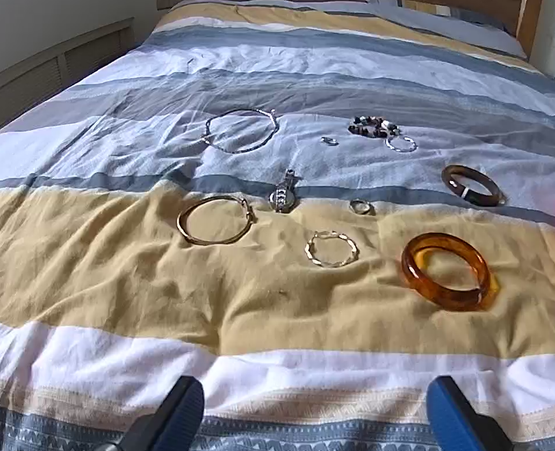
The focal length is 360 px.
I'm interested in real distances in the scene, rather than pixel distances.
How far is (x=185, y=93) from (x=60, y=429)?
559 millimetres

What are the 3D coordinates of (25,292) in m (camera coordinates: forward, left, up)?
(0.258, 0.228, -0.048)

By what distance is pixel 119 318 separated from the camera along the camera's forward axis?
233mm

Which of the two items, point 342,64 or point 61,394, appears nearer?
point 61,394

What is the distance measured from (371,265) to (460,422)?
0.614 ft

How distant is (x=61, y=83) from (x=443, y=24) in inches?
69.83

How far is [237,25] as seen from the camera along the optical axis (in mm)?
1254

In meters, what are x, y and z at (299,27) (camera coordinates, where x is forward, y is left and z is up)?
(1.243, -0.065, 0.780)

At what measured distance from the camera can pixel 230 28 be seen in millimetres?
1231

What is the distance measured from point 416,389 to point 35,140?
25.21 inches

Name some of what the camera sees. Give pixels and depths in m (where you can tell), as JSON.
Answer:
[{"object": "dark brown bangle", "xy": [474, 185]}, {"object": "small watch", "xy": [285, 192], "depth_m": 0.346}, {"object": "amber bangle", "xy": [449, 271]}, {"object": "bead bracelet", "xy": [374, 127]}, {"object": "twisted gold hoop", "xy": [333, 249]}, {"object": "silver necklace", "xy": [240, 130]}]

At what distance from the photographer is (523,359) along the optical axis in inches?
7.64

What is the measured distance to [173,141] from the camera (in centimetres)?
43.3

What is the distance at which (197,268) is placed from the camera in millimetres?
267

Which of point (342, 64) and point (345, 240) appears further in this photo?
point (342, 64)

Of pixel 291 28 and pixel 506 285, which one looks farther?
pixel 291 28

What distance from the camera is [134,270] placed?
264 mm

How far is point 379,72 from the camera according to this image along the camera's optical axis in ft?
2.394
